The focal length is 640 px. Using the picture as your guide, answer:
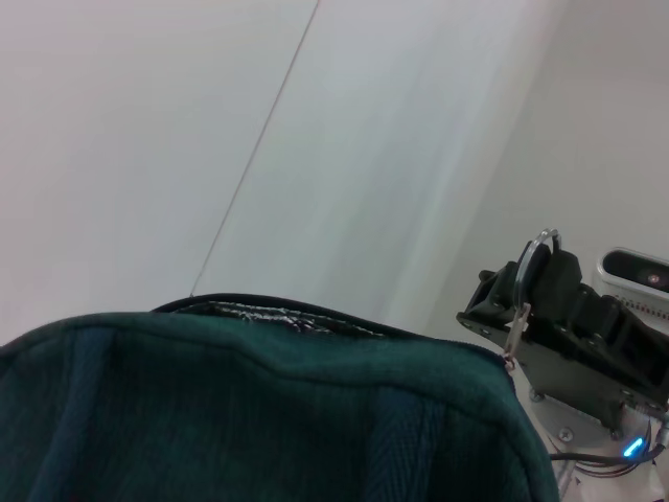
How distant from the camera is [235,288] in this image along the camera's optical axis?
0.71 m

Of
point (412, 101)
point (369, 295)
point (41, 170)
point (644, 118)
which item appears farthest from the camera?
point (644, 118)

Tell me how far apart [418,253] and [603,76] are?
2.075 feet

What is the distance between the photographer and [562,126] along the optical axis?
1.47 metres

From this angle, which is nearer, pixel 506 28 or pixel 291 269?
pixel 291 269

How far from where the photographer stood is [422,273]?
1.31m

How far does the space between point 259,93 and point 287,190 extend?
143mm

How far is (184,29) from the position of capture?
1.622ft

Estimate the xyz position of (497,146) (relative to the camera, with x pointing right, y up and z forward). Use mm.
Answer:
(374, 237, 1417)

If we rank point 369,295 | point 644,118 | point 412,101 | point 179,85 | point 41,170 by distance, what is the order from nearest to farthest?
1. point 41,170
2. point 179,85
3. point 412,101
4. point 369,295
5. point 644,118

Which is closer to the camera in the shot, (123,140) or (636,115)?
(123,140)

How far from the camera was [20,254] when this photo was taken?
1.469 ft

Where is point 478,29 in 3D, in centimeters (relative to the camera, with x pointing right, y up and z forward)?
(23.9, 35.7, 102.3)

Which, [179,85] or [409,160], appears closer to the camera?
[179,85]

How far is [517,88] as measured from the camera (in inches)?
53.73

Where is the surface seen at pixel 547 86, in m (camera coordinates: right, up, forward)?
(0.503, 0.385, 1.476)

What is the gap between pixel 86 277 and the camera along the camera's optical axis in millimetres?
509

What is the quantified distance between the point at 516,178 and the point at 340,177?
788 millimetres

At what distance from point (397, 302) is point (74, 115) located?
2.874ft

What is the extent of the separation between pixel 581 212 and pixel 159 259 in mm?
1142

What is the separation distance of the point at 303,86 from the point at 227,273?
8.41 inches

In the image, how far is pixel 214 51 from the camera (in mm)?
533

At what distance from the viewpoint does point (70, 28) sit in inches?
16.20
